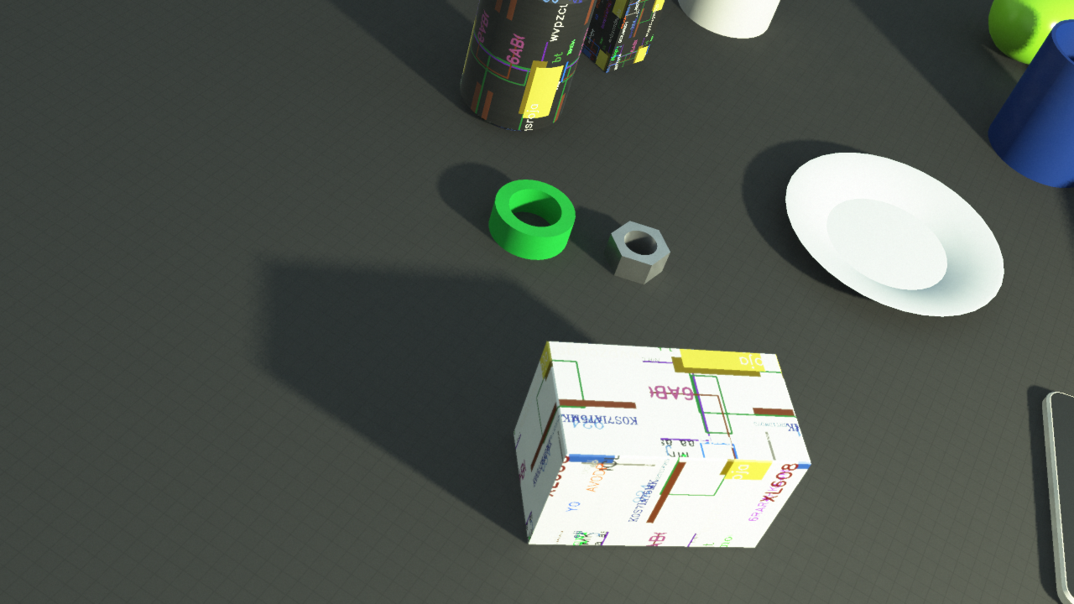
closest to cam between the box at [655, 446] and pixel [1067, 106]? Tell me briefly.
The box at [655, 446], it seems.
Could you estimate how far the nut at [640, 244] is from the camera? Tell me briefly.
It's 29.2 in away.
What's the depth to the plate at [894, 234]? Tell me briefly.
Close to 31.9 in.
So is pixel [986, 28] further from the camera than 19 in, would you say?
yep
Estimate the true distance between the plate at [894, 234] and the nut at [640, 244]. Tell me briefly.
It's about 7.4 in.
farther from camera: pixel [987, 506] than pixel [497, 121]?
nope
